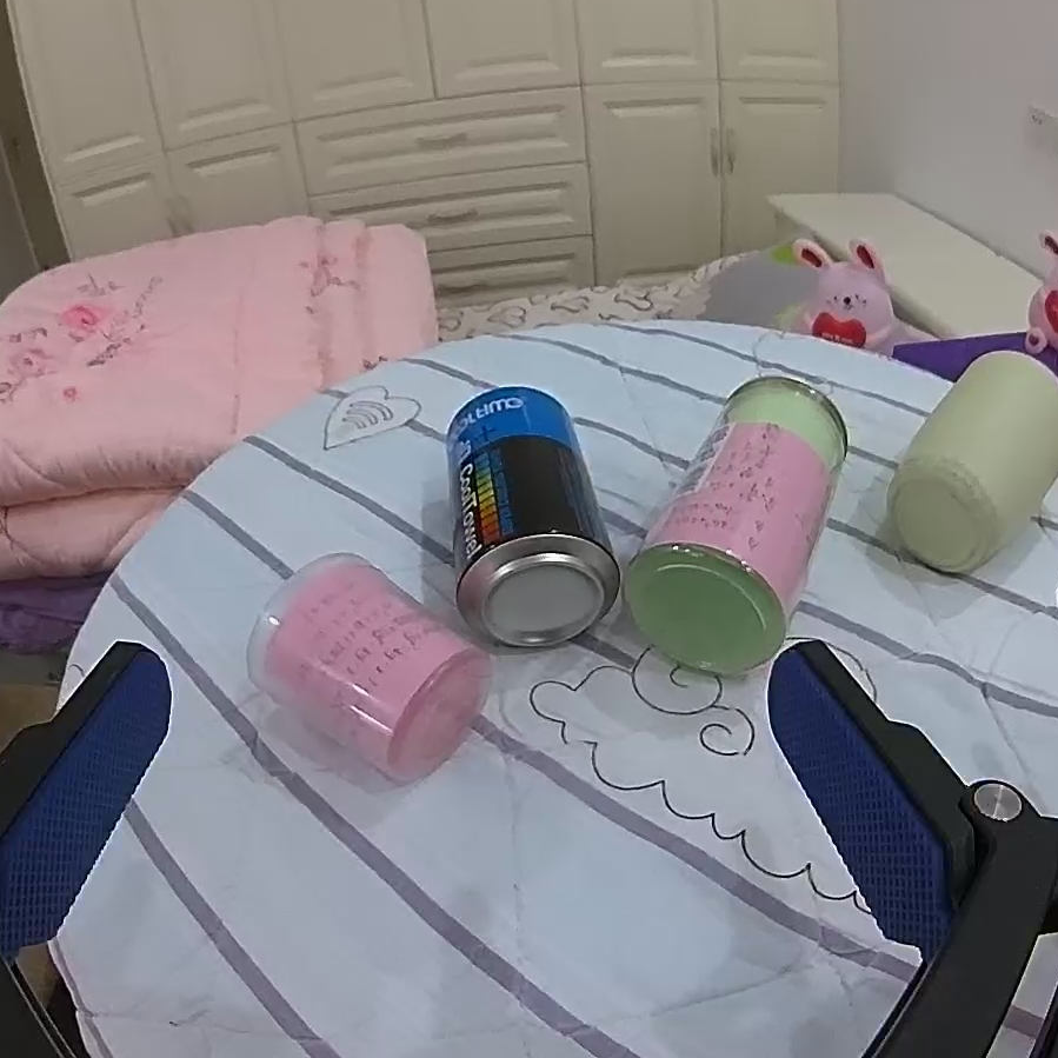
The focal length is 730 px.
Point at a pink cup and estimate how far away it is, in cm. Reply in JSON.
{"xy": [346, 650], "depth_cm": 23.4}
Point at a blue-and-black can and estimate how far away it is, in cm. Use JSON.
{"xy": [536, 565], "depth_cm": 26.3}
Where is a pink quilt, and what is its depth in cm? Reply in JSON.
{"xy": [39, 443], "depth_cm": 79.8}
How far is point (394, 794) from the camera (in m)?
0.237
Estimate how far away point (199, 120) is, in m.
1.781
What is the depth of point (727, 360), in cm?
46.8
